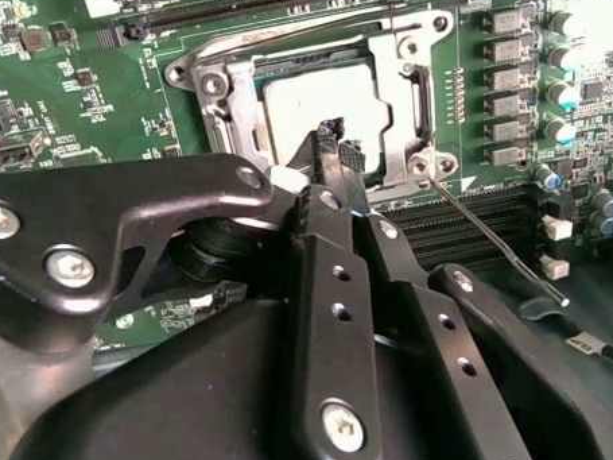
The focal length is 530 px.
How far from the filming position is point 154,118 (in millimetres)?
192

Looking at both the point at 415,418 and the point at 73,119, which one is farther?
the point at 73,119

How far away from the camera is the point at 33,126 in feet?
0.617

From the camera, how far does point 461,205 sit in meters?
0.213

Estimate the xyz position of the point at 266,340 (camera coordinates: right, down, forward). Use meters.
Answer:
(-0.006, 0.017, 0.084)

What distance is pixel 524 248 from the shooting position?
0.236 metres

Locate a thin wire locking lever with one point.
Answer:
[493, 240]

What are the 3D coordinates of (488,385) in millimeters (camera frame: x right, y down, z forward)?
(28, 24, 85)

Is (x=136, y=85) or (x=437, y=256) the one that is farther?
(x=437, y=256)

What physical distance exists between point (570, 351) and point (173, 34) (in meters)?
0.191

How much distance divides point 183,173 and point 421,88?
11.9cm

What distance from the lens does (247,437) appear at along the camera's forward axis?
68mm

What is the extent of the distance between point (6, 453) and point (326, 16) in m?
0.158

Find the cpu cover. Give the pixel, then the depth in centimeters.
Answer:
(244,122), 18.8 centimeters

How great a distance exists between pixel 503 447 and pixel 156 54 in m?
0.160

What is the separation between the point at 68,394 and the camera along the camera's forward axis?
2.62 inches

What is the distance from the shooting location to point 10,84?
0.179m

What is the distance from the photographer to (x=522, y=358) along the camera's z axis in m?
0.103

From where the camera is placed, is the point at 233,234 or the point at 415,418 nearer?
the point at 415,418
